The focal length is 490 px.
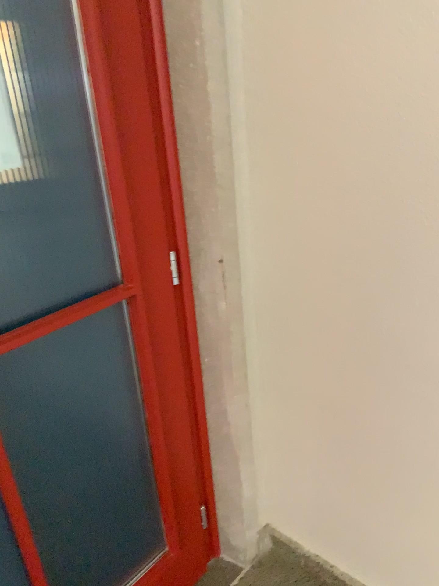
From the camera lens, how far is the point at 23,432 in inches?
40.2

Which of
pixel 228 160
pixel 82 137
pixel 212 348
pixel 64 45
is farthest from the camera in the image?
pixel 212 348

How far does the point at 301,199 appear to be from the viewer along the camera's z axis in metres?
1.19

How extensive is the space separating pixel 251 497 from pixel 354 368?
71cm

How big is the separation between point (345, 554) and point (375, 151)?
1.22 meters

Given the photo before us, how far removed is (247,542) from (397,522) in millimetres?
601

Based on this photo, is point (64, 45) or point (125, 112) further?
point (125, 112)

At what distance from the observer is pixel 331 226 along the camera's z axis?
116cm

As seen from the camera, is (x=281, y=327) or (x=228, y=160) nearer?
(x=228, y=160)

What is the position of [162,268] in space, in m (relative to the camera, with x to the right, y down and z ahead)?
(-0.14, -0.05, 1.23)

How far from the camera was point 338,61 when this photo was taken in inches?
39.6

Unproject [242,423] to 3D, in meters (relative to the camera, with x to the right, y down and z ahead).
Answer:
(0.08, 0.43, 1.55)

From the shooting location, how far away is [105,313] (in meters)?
1.17

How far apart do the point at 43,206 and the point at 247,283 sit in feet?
2.01

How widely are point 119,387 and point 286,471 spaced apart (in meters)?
0.67

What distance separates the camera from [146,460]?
52.3 inches

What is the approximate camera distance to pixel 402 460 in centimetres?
124

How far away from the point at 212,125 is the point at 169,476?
0.98 meters

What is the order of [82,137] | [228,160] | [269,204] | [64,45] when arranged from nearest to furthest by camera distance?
[64,45] < [82,137] < [228,160] < [269,204]

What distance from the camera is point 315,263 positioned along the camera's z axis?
4.01 ft

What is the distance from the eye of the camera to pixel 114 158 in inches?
39.7

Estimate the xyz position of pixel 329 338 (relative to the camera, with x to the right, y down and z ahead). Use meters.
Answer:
(0.29, 0.14, 1.27)
